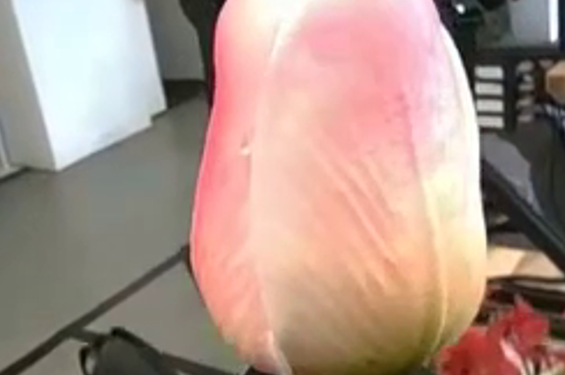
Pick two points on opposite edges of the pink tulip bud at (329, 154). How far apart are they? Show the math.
Physical size ≈ 3.1 cm
Opposite edges: (202, 162), (479, 145)
Apparent size = √((479 − 202)² + (162 − 145)²) = 278 px
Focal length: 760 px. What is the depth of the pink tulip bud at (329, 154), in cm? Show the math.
Distance = focal length × physical size / apparent size = 760 × 3.1 / 278 = 8.5 cm
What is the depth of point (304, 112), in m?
0.077
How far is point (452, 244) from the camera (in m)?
0.080
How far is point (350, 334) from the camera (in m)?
0.081
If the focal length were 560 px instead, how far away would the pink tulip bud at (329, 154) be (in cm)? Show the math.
Distance = focal length × physical size / apparent size = 560 × 3.1 / 278 = 6.2 cm
